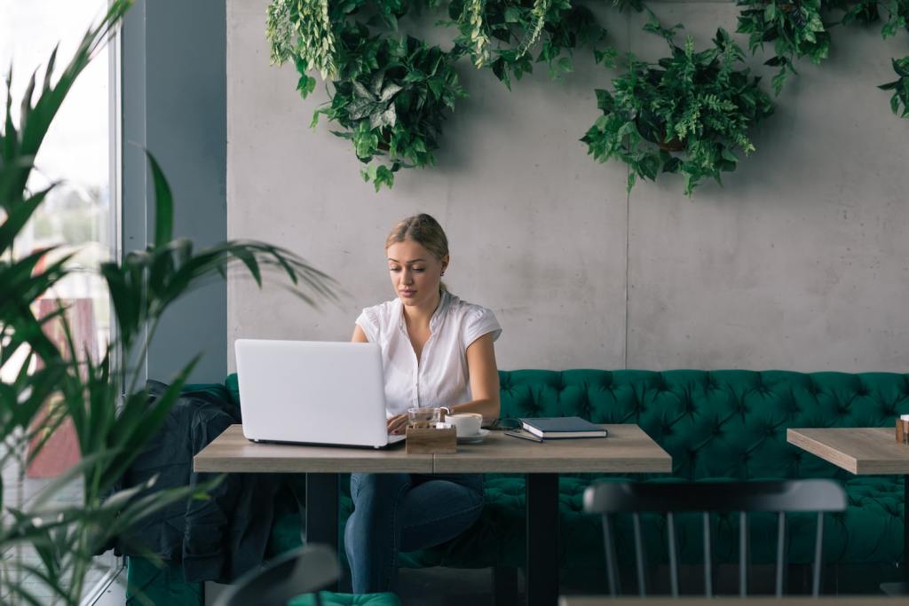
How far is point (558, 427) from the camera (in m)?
2.266
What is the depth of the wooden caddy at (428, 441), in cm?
206.1
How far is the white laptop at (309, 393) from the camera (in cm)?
207.4
